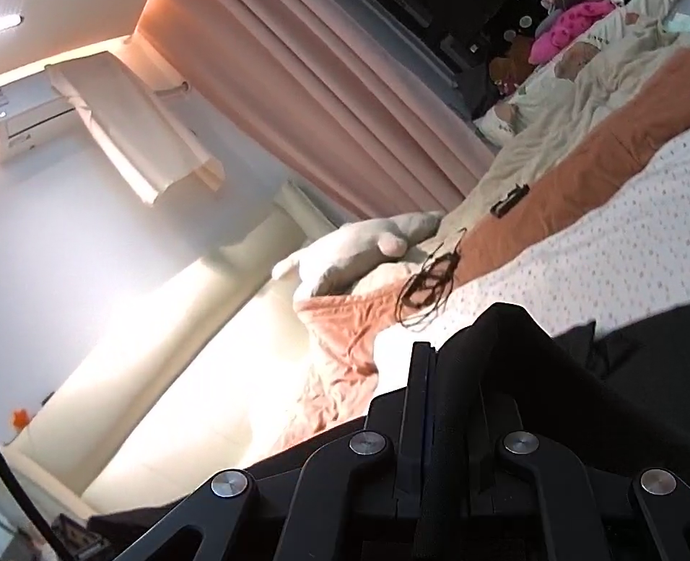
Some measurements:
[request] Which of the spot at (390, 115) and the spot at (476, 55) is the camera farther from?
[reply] The spot at (476, 55).
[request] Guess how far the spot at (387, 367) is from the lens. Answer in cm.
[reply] 116 centimeters.
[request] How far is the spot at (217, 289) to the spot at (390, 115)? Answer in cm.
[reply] 102 centimeters.
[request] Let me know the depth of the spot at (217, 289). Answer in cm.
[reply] 176 centimeters.
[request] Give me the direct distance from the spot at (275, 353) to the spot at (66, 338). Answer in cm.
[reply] 82 centimeters.
